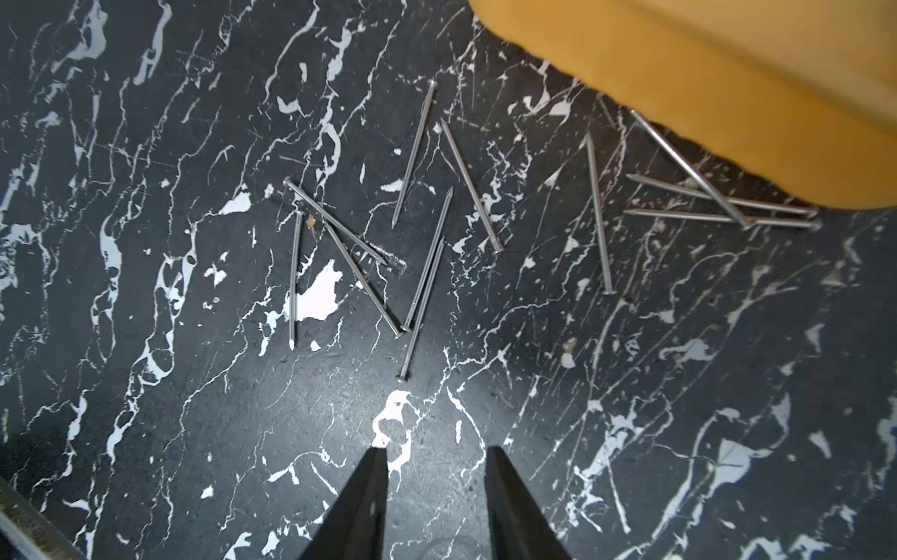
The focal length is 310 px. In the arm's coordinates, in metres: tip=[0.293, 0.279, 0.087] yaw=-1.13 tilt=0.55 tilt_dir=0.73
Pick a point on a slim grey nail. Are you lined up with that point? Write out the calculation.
Slim grey nail: pixel (428, 101)
Spot straight below the gripper: (461, 396)
Gap right in the picture: about -0.017 m
Gap up in the picture: about 0.146 m
Picture right, in the arm's axes = (cos(yaw), sin(yaw)) = (cos(-1.13), sin(-1.13)) = (0.427, -0.904)
Picture up, in the arm's axes = (-sin(yaw), cos(yaw)) = (0.904, 0.427)
Move = gap right * picture right + gap up * picture up = -0.017 * (0.427, -0.904) + 0.146 * (0.904, 0.427) = (0.125, 0.078) m
Target = tip + move = (0.293, 0.279) + (0.125, 0.078) = (0.418, 0.357) m
Length of the move = sqrt(0.125^2 + 0.078^2) = 0.147 m
Lined up (within 0.02 m)? 0.147 >= 0.02, so no
